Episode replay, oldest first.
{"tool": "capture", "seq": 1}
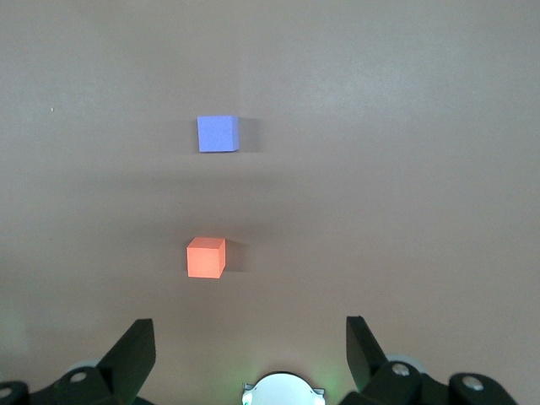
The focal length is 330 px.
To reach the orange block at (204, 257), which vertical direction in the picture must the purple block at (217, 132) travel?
down
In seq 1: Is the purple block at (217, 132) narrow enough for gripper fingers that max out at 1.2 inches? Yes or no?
no
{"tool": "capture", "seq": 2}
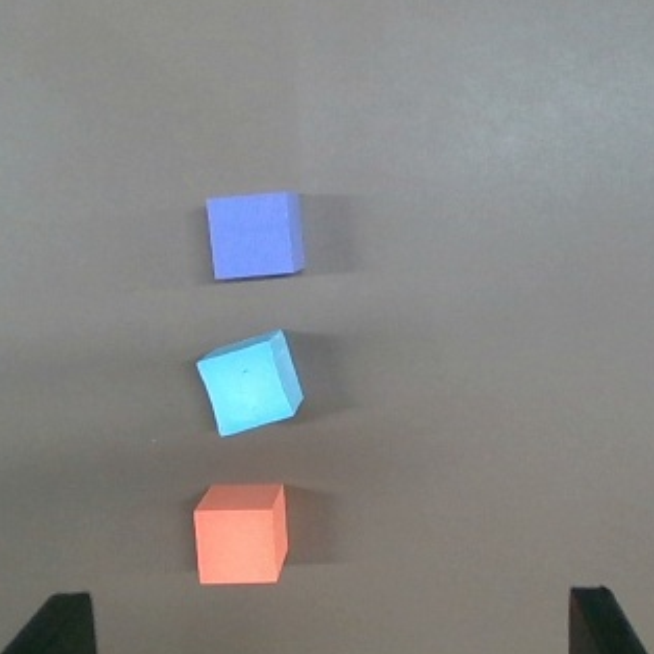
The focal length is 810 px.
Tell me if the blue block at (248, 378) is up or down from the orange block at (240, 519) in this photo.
up
